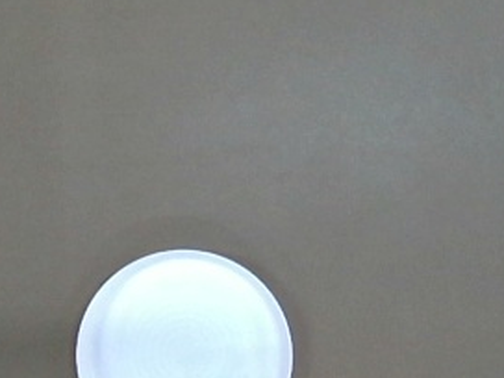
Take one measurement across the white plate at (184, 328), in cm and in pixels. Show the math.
True span ≈ 18.4 cm
Edges: (76, 356), (291, 356)
Apparent span = 291 - 76 = 215 px
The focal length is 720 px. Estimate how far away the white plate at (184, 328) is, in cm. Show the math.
Depth = focal length * true span / apparent span = 720 * 18.4 / 215 = 61.6 cm
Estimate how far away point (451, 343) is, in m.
0.63
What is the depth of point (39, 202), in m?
0.61
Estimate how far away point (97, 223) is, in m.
0.62
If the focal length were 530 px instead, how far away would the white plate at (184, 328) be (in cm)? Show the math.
Depth = focal length * true span / apparent span = 530 * 18.4 / 215 = 45.4 cm
